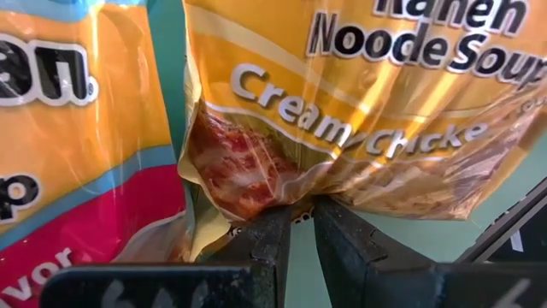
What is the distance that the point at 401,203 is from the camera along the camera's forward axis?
0.343 feet

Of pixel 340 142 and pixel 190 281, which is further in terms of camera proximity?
pixel 340 142

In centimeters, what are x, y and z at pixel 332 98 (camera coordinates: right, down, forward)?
(1.6, -1.7, 8.0)

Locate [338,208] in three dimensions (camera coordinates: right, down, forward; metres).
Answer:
(0.020, 0.017, 0.089)

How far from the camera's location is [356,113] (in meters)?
0.082

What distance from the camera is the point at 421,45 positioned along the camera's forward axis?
74 mm

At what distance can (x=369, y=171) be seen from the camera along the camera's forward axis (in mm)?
93

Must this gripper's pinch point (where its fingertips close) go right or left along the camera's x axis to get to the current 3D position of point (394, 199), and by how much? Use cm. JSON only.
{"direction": "right", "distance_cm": 3.4}

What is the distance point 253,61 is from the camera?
0.240 ft

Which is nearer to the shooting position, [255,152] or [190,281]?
[190,281]

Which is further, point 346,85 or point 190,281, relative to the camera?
point 346,85

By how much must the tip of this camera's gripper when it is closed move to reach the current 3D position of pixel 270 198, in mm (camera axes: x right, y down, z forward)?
(-12, -5, -19)

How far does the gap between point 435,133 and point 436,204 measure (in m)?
0.036

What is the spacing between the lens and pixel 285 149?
0.285ft

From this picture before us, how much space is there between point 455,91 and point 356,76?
3.1 cm

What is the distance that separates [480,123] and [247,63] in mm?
75

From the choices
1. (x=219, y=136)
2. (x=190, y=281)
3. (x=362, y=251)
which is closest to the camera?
(x=190, y=281)

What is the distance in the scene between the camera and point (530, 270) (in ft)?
0.115

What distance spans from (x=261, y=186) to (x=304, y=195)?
0.052 feet

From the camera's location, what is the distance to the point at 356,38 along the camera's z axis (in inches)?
2.83

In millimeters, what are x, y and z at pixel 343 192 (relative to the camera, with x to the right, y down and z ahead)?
(24, 12, 98)

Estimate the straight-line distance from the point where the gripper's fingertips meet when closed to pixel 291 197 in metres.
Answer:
0.019

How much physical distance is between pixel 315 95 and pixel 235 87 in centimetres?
2.3

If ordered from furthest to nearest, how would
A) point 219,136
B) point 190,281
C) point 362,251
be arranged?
point 219,136 > point 362,251 > point 190,281

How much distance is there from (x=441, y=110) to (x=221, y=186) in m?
0.072

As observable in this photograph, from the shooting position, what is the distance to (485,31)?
0.239 feet
